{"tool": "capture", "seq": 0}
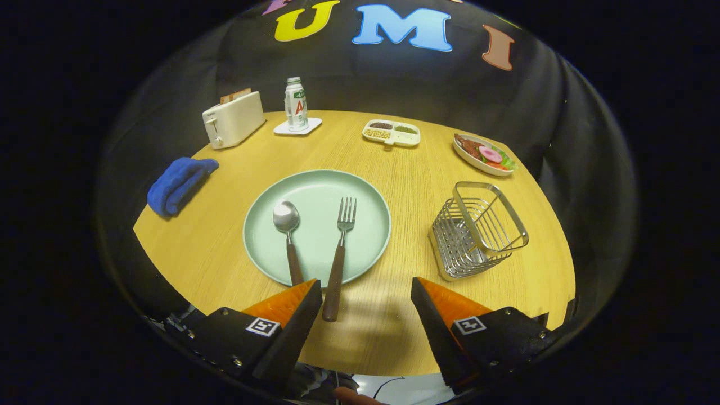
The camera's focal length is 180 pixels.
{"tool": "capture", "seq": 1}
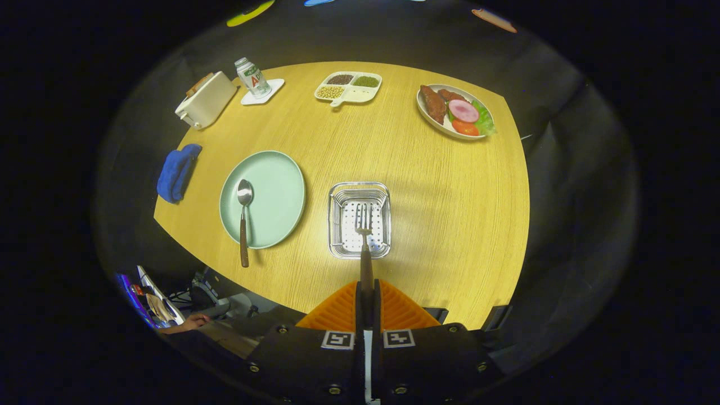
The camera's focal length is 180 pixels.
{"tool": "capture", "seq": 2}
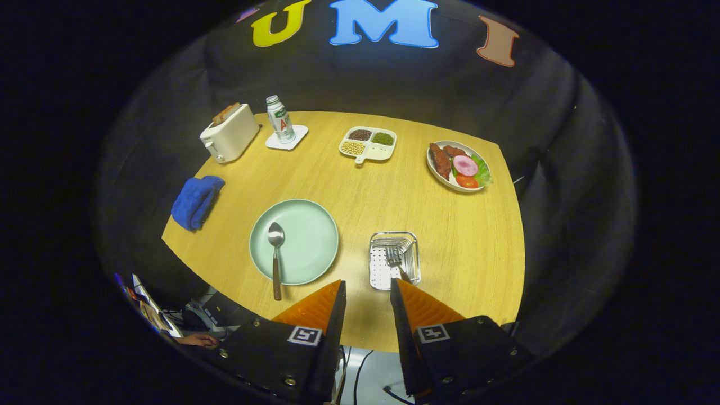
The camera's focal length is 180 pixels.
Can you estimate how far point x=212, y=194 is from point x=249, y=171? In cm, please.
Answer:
Around 15 cm.
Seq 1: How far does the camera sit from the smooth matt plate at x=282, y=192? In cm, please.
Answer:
Around 33 cm.
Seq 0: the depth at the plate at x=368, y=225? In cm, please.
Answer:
Around 26 cm.
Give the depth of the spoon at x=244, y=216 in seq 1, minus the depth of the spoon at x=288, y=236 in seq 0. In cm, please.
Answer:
9 cm.
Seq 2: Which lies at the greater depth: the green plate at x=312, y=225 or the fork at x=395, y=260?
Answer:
The green plate.
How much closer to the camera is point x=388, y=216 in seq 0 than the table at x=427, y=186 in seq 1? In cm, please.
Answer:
8 cm.
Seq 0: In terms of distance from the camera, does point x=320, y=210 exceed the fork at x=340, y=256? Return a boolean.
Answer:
True
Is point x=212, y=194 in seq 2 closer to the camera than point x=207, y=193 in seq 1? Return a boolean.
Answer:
False
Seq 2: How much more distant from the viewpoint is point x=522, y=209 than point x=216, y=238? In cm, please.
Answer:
Around 15 cm.
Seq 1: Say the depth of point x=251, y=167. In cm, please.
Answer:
Around 34 cm.
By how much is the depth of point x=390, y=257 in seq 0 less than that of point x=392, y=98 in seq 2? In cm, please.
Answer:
31 cm.
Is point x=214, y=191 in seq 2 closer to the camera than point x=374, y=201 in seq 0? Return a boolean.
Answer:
False
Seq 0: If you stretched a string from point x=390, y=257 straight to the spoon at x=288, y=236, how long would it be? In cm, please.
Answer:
Around 14 cm.
